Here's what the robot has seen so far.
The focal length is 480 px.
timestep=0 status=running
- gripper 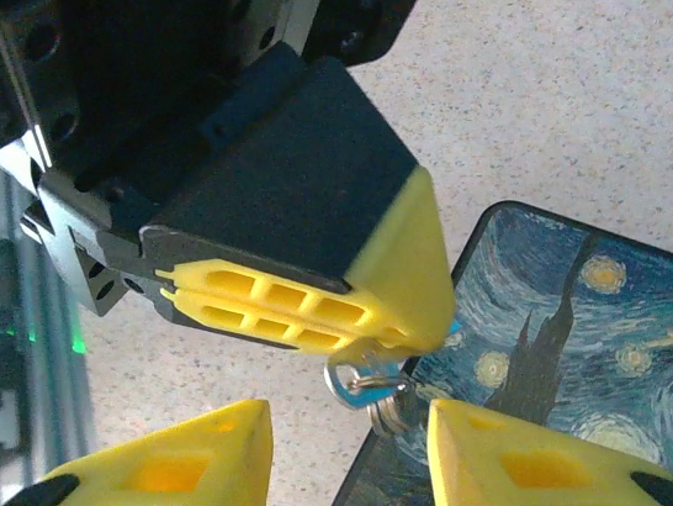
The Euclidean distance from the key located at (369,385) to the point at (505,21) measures 0.375 m.
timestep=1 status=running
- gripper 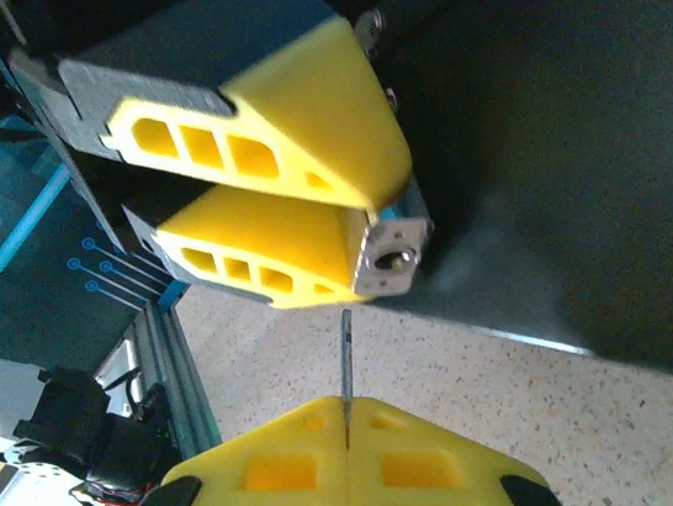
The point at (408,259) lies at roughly 0.108 m from the camera.
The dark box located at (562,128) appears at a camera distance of 0.083 m.
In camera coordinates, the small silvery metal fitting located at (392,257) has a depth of 0.109 m.
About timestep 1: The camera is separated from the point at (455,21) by 0.099 m.
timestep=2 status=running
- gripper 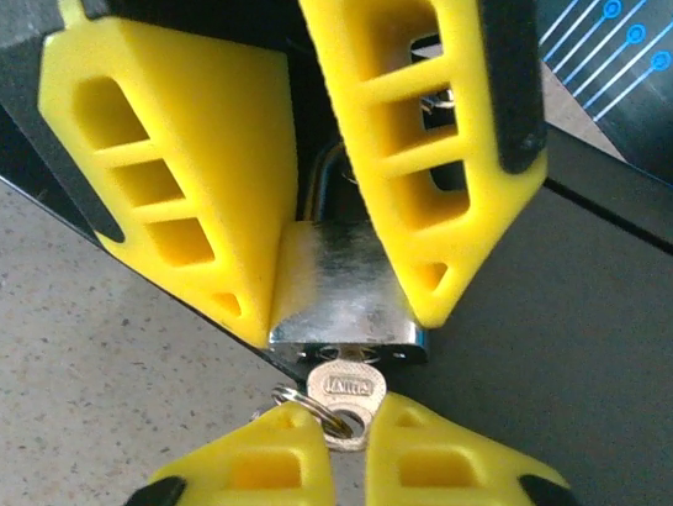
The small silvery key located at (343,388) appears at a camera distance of 0.090 m.
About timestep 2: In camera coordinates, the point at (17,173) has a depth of 0.122 m.
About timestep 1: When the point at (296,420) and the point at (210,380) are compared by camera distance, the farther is the point at (210,380).
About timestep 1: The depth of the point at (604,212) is 0.078 m.
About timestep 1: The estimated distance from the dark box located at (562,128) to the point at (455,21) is 0.034 m.
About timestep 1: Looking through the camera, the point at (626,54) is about 0.072 m away.
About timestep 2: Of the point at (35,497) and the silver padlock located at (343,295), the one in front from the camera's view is the silver padlock located at (343,295).
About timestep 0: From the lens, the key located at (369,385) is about 0.108 m away.
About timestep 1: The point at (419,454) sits 0.071 m from the camera.
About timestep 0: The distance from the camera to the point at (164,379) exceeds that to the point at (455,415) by 0.265 m.
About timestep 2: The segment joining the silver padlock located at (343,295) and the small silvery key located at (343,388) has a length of 0.017 m.
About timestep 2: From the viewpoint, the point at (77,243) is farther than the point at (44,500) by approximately 0.059 m.
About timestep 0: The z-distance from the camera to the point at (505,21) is 0.385 m.
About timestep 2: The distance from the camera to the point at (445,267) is 0.080 m.
